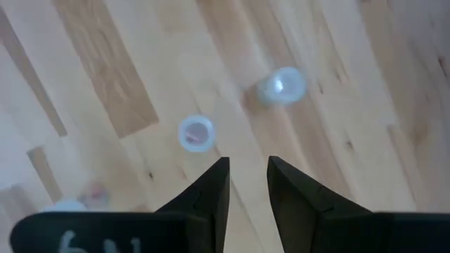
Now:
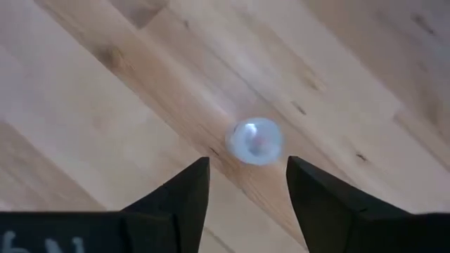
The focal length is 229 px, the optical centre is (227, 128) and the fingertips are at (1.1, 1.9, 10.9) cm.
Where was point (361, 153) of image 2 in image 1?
[351, 142]
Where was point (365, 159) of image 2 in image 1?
[352, 148]
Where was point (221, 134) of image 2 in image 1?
[255, 81]
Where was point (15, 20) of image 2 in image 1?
out of view
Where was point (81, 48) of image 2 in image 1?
out of view
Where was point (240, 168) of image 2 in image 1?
[258, 112]
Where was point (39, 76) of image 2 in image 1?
out of view
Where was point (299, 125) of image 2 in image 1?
[314, 99]
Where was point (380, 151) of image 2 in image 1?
[366, 147]
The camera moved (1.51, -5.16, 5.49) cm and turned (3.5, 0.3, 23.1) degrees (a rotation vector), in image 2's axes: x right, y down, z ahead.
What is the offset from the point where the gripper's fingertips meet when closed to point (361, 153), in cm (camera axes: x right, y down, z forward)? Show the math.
Match in image 1: (351, 142)
Lens distortion: small
Without the rotation = (351, 142) rotated by (-3.5, -0.3, -23.1) degrees = (348, 106)
Parallax in y = 106 - 153 = -47 px
Pixels from centre = 106 - 128 = -22 px
Depth = (focal length · move down - pixels from centre · move ahead) / parallax = (229 · (-5.16) - (-22) · 5.49) / (-47) = (-1181.64 - (-120.78)) / (-47) = -1060.86 / (-47) = 22.6 cm
Right of the camera ≈ 13.4 cm
Down from the camera ≈ 2.5 cm
From the fingertips = (right, down, depth) - fingertips = (13.4, 2.5, 22.6) - (1.1, 1.9, 10.9) = (12.3, 0.6, 11.7) cm
Between the fingers? no
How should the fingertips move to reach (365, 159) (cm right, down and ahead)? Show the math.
Match in image 1: (352, 148)
Lens distortion: small
Without the rotation = (352, 148) rotated by (-3.5, -0.3, -23.1) degrees = (351, 111)
Parallax in y = 111 - 159 = -48 px
Pixels from centre = 111 - 128 = -17 px
Depth = (focal length · move down - pixels from centre · move ahead) / parallax = (229 · (-5.16) - (-17) · 5.49) / (-48) = (-1181.64 - (-93.33)) / (-48) = -1088.31 / (-48) = 22.7 cm
Right of the camera ≈ 13.9 cm
Down from the camera ≈ 3.1 cm
From the fingertips = (right, down, depth) - fingertips = (13.9, 3.1, 22.7) - (1.1, 1.9, 10.9) = (12.8, 1.2, 11.8) cm
Between the fingers? no
